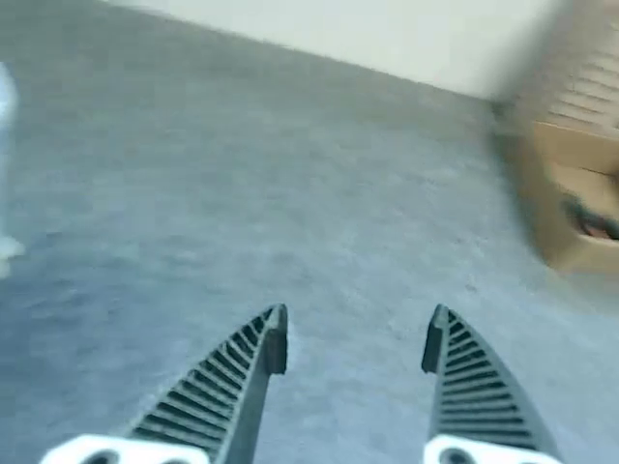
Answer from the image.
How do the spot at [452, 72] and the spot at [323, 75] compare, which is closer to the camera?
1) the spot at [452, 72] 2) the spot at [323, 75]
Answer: 2
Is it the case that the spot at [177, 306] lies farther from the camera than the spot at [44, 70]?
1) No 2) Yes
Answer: 1
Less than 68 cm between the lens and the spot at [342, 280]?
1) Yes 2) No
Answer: 1
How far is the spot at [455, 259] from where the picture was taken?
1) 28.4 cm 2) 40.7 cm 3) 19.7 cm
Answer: 2
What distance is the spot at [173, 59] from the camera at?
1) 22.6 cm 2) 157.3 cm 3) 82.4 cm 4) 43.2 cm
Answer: 4
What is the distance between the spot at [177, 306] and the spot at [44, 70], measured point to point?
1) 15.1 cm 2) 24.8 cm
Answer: 2
